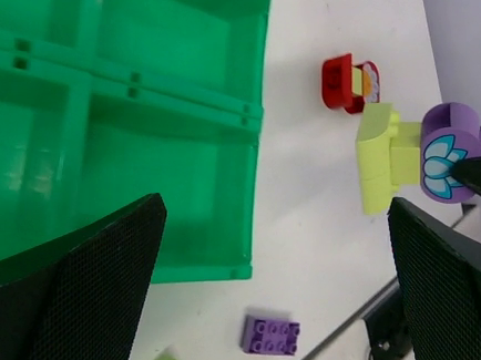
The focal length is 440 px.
In a Cartesian frame with y pointing up over the image, would subtracting the y of the yellow-green lego at column 387, row 142 from the y of the longer purple lego at column 266, row 336 give a negative or positive number?
Negative
If the gripper moves right in the camera's view, relative to the yellow-green lego at column 387, row 142 is it heading away from it or toward it?
Toward it
